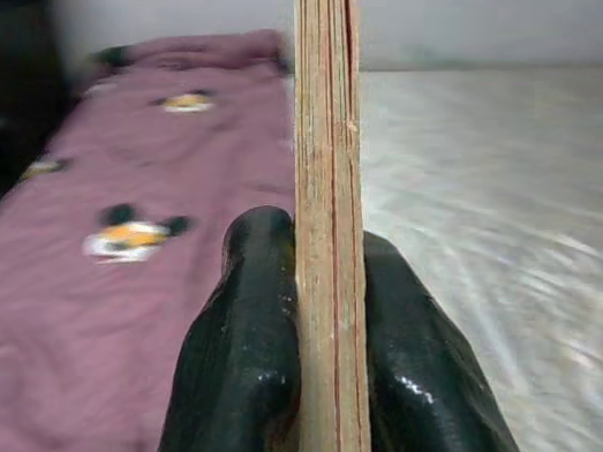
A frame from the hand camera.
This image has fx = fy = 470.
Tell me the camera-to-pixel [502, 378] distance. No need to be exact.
~46 cm
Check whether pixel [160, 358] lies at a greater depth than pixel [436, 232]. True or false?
false
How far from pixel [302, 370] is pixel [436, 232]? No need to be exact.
~63 cm
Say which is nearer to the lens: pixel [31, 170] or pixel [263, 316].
pixel [263, 316]
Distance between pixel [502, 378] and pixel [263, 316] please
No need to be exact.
~47 cm
